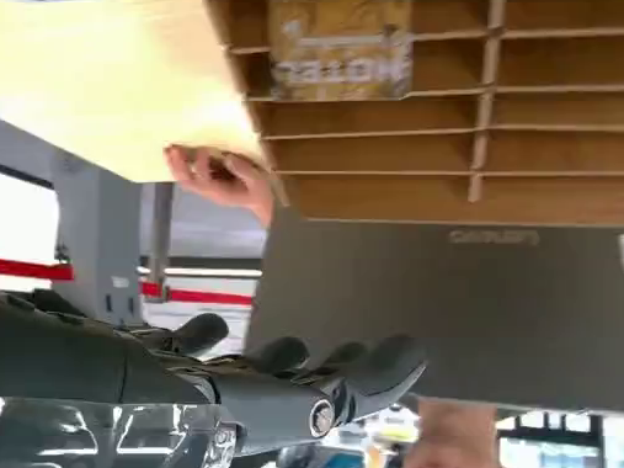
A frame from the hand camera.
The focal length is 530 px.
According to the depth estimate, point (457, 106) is 0.248 m from the camera.
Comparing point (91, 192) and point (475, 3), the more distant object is point (91, 192).
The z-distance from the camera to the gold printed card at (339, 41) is 0.213 m.
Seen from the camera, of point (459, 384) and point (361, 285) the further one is point (361, 285).
